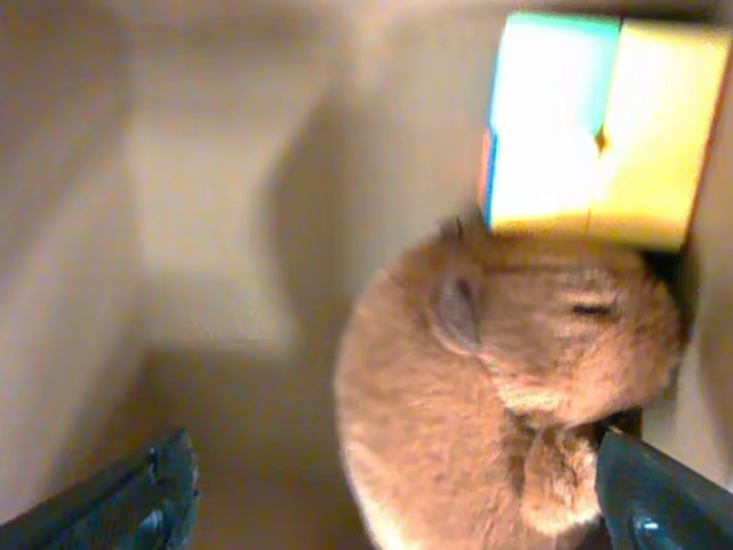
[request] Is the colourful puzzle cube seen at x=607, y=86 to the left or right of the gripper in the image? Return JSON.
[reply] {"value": "right"}
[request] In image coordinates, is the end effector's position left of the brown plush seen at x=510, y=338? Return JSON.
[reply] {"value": true}
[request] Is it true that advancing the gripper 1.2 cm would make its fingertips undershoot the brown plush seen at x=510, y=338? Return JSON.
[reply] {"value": true}
